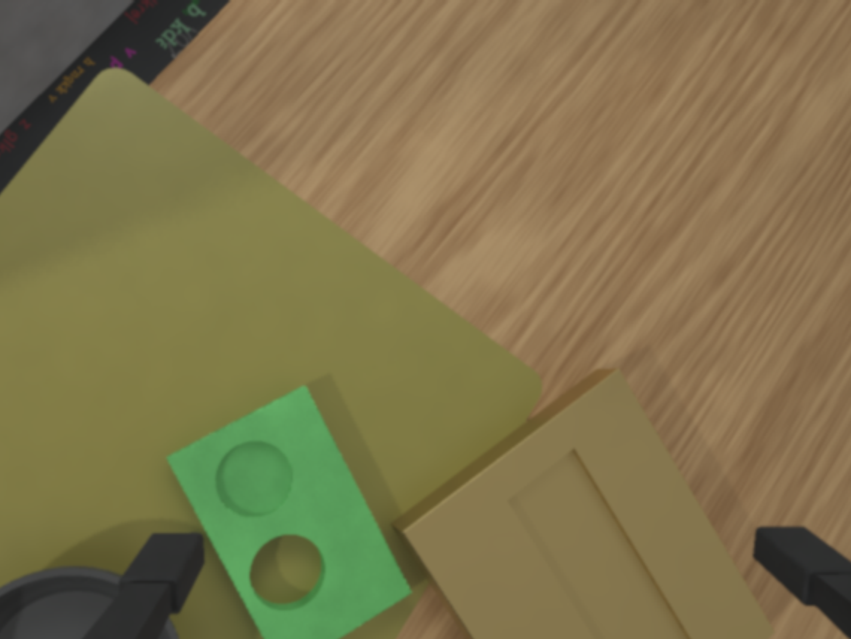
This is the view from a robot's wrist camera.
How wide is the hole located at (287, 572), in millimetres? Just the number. 37
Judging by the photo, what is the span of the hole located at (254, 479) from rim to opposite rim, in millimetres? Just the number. 37
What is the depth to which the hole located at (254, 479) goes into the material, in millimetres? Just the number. 3
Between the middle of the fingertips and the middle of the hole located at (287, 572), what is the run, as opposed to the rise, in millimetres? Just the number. 61
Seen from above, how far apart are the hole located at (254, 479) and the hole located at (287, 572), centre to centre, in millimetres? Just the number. 49
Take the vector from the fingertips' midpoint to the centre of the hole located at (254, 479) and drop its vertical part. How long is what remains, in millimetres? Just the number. 30
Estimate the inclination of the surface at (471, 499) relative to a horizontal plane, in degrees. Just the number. 0
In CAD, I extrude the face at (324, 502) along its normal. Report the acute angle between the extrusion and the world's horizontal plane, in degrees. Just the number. 90
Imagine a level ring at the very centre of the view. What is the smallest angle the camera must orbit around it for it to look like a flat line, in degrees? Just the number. 71
